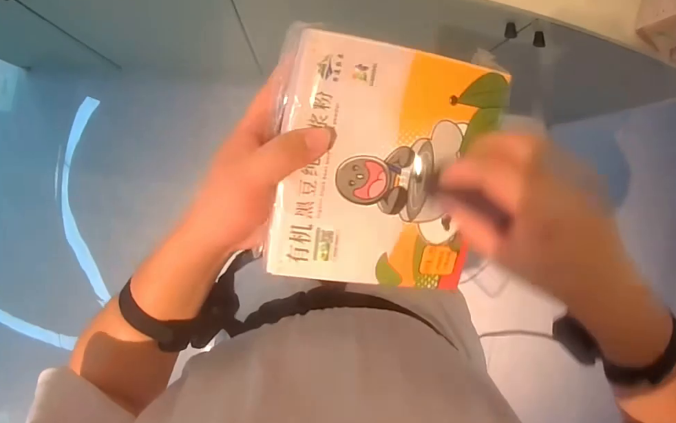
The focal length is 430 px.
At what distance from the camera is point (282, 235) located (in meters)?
0.292

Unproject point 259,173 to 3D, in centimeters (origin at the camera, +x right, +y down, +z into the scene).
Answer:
(-5.1, -2.4, 27.1)

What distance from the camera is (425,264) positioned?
312 millimetres

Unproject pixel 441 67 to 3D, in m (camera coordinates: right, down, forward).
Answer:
(0.067, -0.096, 0.264)

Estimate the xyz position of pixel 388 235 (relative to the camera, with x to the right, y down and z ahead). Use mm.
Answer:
(36, 17, 301)

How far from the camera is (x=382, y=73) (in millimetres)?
262

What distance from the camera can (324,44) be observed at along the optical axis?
9.97 inches

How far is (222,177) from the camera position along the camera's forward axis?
0.919ft

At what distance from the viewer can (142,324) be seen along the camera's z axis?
32.5 centimetres

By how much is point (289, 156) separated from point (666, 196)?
1.913 metres

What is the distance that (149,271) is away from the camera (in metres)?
0.311

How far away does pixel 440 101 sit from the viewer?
0.272 metres

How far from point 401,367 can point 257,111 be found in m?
0.228

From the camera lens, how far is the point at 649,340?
240 mm
